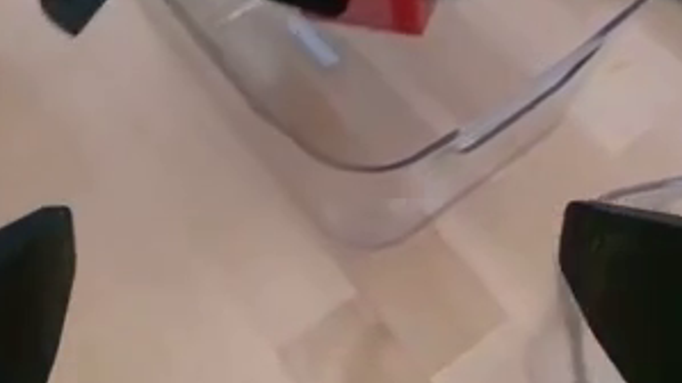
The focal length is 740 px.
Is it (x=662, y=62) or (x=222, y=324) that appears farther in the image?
(x=662, y=62)

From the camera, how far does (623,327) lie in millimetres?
100

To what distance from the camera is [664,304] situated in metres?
0.092

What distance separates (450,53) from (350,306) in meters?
0.150

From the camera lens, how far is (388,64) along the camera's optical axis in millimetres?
403

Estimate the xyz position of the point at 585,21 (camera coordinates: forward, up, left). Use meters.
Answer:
(0.412, 0.093, -0.132)

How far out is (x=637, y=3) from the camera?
41.5 centimetres

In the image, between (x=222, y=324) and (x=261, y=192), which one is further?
(x=261, y=192)

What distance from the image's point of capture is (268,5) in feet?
1.379

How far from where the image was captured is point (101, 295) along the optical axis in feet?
1.145

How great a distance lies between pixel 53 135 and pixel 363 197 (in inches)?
6.70

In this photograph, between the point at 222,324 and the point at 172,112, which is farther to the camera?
the point at 172,112

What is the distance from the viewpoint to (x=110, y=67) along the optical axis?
0.405 m

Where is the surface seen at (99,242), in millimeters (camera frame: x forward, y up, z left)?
(360, -25, 120)

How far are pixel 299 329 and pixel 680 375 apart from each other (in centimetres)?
26.2

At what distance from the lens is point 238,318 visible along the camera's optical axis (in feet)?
1.132

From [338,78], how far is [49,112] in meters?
0.161
